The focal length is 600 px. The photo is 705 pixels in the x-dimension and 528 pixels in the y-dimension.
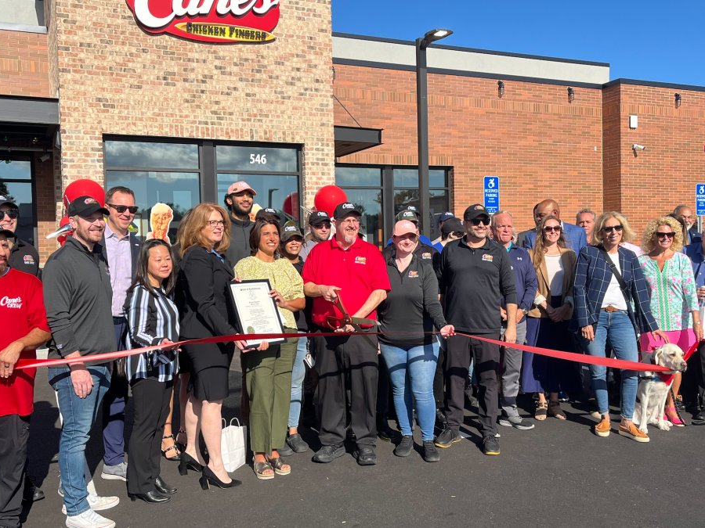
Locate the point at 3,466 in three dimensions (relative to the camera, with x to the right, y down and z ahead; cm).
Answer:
(-213, 124, 366)

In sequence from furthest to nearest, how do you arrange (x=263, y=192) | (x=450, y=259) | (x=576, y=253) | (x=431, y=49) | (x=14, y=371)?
(x=431, y=49) → (x=263, y=192) → (x=576, y=253) → (x=450, y=259) → (x=14, y=371)

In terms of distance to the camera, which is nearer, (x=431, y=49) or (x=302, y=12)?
(x=302, y=12)

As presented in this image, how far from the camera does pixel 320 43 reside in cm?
1224

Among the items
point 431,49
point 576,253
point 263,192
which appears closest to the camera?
point 576,253

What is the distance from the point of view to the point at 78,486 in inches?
154

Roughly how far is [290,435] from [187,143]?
762 cm

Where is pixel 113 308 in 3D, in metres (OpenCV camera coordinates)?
(-1.91, 0.36, 4.81)

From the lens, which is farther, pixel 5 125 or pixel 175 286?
pixel 5 125

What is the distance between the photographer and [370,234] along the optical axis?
16597 millimetres

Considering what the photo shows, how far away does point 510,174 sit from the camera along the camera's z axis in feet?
57.6

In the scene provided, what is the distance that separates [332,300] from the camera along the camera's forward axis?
498cm

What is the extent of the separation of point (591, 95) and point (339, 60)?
8530mm

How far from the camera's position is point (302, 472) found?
4951 millimetres

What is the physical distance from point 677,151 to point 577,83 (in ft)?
13.3

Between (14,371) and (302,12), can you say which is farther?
(302,12)

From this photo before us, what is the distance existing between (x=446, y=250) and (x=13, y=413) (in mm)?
3735

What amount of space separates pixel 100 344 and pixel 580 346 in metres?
4.48

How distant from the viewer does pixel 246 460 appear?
531 cm

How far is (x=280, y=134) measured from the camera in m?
12.1

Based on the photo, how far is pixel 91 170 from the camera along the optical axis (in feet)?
34.5

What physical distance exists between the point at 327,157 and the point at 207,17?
348 cm

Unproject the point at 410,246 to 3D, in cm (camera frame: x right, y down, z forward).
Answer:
(51, -16, 529)
